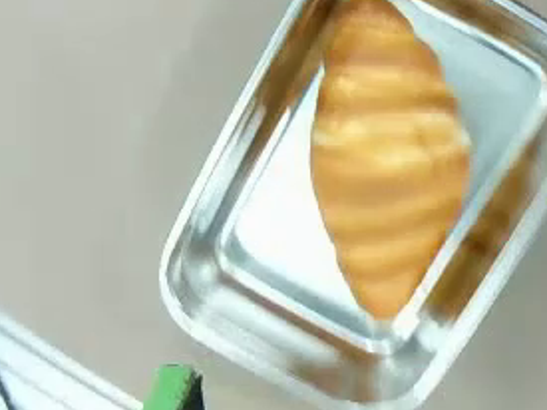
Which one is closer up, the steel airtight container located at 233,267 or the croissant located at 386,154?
The croissant
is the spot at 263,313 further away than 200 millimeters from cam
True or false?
True
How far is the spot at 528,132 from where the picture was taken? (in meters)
0.312 meters
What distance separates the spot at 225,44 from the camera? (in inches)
13.2 inches
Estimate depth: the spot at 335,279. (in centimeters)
34.9 centimeters
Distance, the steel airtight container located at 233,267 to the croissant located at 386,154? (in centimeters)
10.7 centimeters
